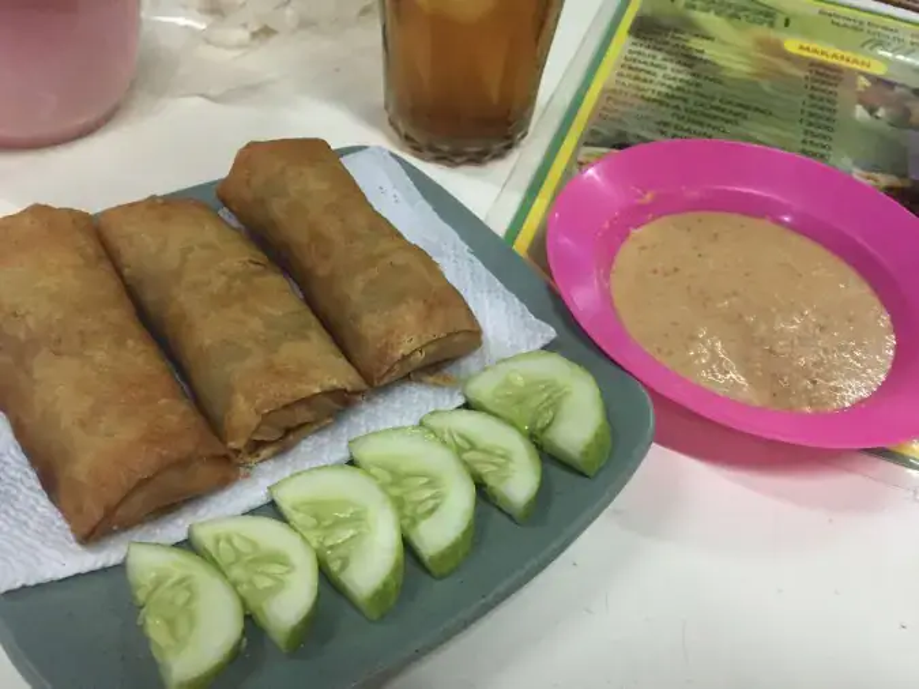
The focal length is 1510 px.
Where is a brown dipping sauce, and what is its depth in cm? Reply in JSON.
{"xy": [752, 311], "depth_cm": 55.8}
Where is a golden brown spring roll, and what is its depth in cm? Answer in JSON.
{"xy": [229, 324], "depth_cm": 50.8}
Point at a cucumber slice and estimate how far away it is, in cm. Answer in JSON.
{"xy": [424, 492], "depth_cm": 47.0}
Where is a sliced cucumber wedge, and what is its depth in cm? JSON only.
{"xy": [347, 533], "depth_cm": 45.8}
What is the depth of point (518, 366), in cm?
51.0
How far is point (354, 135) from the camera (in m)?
0.641
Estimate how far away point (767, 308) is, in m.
0.561
